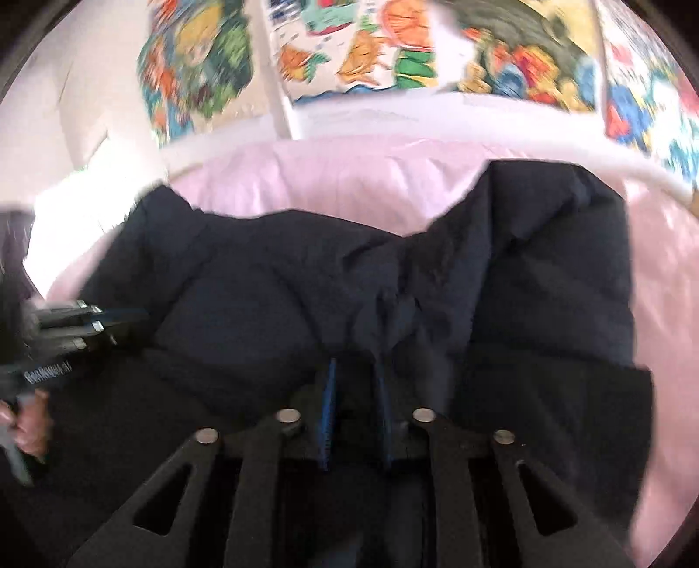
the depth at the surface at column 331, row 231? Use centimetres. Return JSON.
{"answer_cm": 14.7}
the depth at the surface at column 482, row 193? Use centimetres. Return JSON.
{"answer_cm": 13.5}
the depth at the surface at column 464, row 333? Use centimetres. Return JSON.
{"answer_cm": 11.1}
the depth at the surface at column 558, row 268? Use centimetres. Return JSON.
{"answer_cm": 10.1}
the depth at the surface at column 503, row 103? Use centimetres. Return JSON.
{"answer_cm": 27.5}
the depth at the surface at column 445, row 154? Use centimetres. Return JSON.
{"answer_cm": 28.5}
